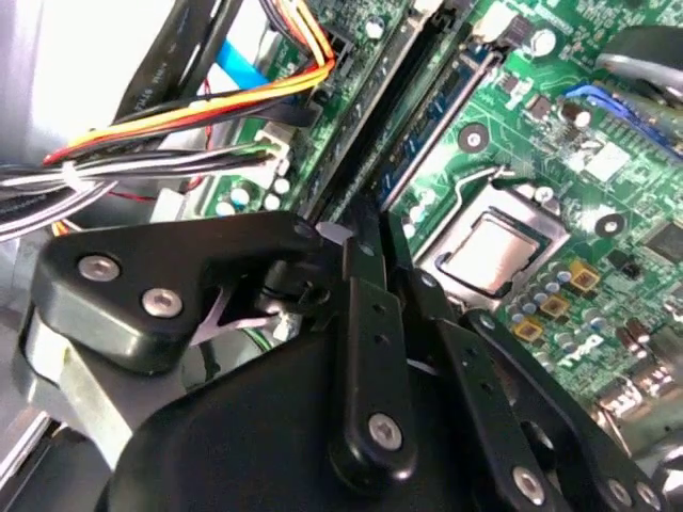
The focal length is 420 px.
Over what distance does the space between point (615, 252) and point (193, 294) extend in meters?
0.19

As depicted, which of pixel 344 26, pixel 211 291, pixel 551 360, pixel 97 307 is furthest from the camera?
pixel 551 360

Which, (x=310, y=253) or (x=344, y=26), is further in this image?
(x=344, y=26)

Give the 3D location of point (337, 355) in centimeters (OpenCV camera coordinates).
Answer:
(0.0, 2.0, 8.3)

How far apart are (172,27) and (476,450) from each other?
0.11 metres

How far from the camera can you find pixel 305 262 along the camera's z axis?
112mm

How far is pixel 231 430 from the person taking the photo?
0.201 ft

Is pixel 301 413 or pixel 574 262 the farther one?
pixel 574 262

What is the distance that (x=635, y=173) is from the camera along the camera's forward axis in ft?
0.56

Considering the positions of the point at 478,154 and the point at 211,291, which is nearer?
the point at 211,291

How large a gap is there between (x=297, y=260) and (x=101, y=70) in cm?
13.3

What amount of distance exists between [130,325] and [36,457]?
16.6 centimetres

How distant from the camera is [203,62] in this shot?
11.2 cm

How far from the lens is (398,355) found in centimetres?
8.3

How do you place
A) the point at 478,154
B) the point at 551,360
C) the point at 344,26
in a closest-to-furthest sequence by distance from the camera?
1. the point at 344,26
2. the point at 478,154
3. the point at 551,360

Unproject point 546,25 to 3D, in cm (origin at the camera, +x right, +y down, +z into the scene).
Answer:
(7.0, -7.7, 14.2)

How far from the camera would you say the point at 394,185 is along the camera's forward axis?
0.517 ft

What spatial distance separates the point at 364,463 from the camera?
60 mm

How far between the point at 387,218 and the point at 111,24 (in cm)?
13.2

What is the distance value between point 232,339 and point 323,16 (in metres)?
0.17

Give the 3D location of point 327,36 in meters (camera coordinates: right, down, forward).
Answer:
(-0.004, -0.063, 0.122)

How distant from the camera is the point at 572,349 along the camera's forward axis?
8.46 inches

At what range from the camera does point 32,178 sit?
0.389 ft
